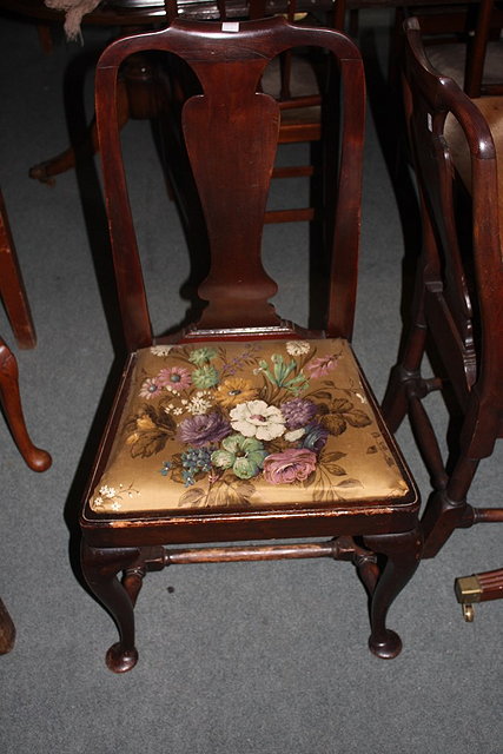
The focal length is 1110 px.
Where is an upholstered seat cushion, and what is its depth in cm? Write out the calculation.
Location: (247, 431)
Edges: (116, 436), (377, 424)
Apparent size = √((377 − 116)² + (436 − 424)²) = 261 px
True size ≈ 41.8 cm
Depth = focal length × true size / apparent size = 1110 × 41.8 / 261 = 177.8 cm
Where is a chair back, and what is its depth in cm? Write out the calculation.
Location: (235, 169)
Edges: (232, 22), (237, 333)
Apparent size = √((237 − 232)² + (333 − 22)²) = 311 px
True size ≈ 50.1 cm
Depth = focal length × true size / apparent size = 1110 × 50.1 / 311 = 178.8 cm
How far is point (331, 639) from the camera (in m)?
2.03
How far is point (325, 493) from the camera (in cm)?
168.8
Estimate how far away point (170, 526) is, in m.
1.69
